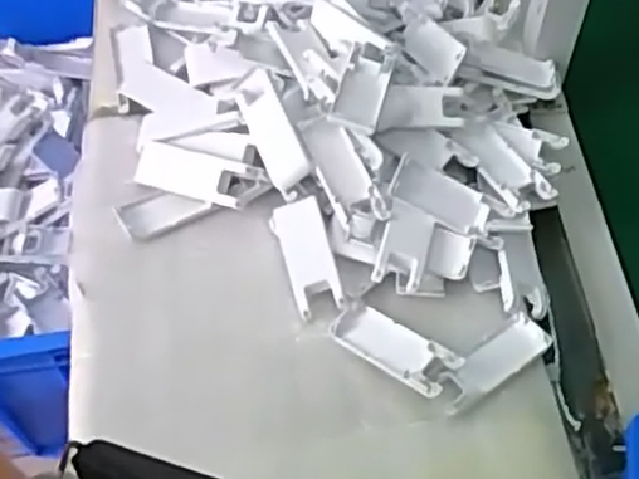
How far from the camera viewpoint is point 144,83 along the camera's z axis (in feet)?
2.582

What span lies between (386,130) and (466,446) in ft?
0.881

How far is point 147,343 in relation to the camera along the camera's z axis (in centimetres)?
66.4

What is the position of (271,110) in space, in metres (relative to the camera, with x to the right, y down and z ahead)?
(-0.041, -0.110, 0.720)

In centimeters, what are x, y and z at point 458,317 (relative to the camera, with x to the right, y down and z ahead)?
(11.0, 6.2, 66.2)

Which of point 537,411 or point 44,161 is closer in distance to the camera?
point 537,411

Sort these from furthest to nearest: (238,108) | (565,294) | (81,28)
(81,28)
(238,108)
(565,294)

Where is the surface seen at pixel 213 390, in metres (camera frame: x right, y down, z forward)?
(-0.080, 0.114, 0.642)

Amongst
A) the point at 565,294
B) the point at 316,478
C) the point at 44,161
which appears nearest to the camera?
the point at 316,478

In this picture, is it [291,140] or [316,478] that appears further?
[291,140]

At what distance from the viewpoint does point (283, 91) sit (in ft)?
2.413

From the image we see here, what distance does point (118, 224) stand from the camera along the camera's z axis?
710 mm

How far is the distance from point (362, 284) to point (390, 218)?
0.191 feet

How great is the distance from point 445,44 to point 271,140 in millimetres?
176

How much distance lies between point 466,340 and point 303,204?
0.574 feet

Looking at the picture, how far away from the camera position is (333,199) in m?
0.675

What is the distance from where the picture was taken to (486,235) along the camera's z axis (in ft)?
2.220

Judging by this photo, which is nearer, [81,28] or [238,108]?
[238,108]

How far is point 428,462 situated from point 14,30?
0.744 m

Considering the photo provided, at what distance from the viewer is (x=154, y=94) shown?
78.0 cm

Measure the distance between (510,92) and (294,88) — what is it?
0.196 meters

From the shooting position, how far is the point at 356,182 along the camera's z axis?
679 mm

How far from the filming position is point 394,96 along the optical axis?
0.718 metres
